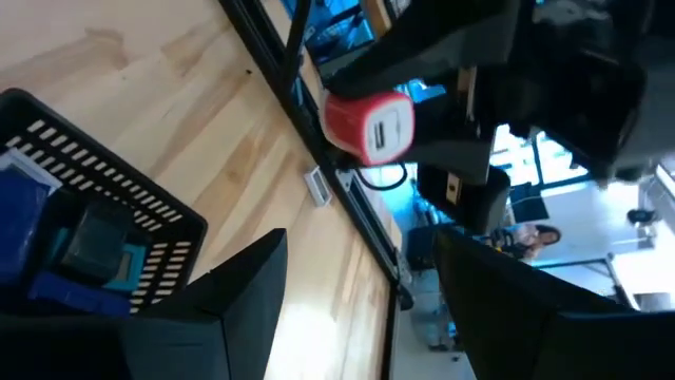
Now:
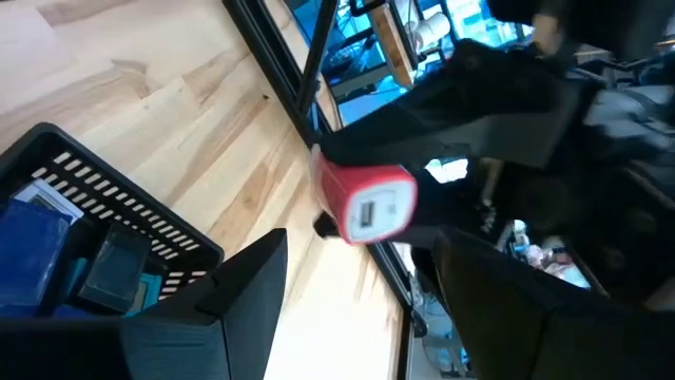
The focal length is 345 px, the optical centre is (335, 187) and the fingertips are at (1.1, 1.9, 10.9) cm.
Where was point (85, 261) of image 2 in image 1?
[67, 231]
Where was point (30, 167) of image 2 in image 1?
[3, 136]
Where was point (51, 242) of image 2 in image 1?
[29, 211]
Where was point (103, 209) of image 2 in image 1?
[83, 180]
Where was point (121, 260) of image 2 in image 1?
[104, 231]
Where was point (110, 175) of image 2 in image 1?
[88, 144]
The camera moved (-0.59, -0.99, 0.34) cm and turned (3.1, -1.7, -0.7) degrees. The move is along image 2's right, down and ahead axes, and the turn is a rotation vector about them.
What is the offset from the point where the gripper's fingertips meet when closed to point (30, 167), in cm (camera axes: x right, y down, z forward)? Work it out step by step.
Same point in image 1: (3, 136)
Lens distortion: small
Corrected for the turn = (3, 136) rotated by (-3.1, 1.7, 0.7) degrees = (25, 152)
Parallax in y = 152 − 167 = -15 px
Pixels from centre = 152 − 187 = -35 px
Depth = (focal length × move down − pixels from centre × move ahead) / parallax = (345 × (-0.99) − (-35) × 0.34) / (-15) = (-341.55 − (-11.9)) / (-15) = -329.65 / (-15) = 22.0 cm
Right of the camera ≈ -19.8 cm
Down from the camera ≈ -1.3 cm
From the fingertips = (right, down, depth) − fingertips = (-19.8, -1.3, 22.0) − (1.1, 1.9, 10.9) = (-20.9, -3.2, 11.1) cm
Between the fingers? no
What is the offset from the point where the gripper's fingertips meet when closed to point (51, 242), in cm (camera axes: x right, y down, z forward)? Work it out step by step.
Same point in image 1: (29, 211)
Lens distortion: small
Corrected for the turn = (29, 211) rotated by (-3.1, 1.7, 0.7) degrees = (45, 225)
Parallax in y = 225 − 242 = -17 px
Pixels from centre = 225 − 187 = 38 px
Depth = (focal length × move down − pixels from centre × move ahead) / parallax = (345 × (-0.99) − 38 × 0.34) / (-17) = (-341.55 − 12.92) / (-17) = -354.47 / (-17) = 20.9 cm
Right of the camera ≈ -17.5 cm
Down from the camera ≈ 3.4 cm
From the fingertips = (right, down, depth) − fingertips = (-17.5, 3.4, 20.9) − (1.1, 1.9, 10.9) = (-18.6, 1.5, 10.0) cm
Between the fingers? no
